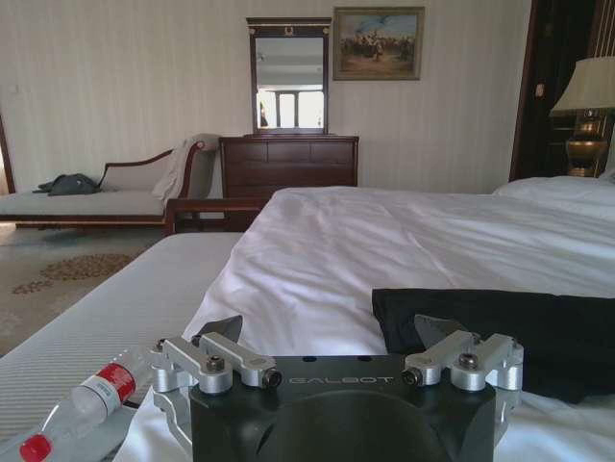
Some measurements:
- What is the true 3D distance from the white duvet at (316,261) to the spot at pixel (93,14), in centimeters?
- approximately 379 cm
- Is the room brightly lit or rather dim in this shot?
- Rather dim, with soft daylight.
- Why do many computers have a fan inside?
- The fan moves air over hot parts to keep them from overheating.
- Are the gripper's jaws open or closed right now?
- Wide open.
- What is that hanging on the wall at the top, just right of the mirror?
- It is a framed painting.
